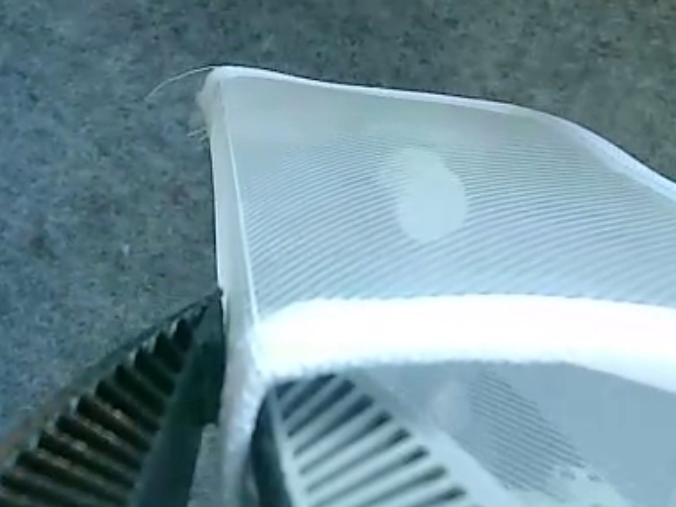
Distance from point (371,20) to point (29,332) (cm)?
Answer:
20.9 centimeters
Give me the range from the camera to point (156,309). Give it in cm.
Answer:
32.9 centimeters
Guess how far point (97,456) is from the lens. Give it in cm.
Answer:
9.2 centimeters
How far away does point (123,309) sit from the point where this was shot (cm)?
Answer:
32.7 centimeters
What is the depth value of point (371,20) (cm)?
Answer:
37.8 centimeters
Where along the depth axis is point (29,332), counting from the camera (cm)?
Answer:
31.7 centimeters
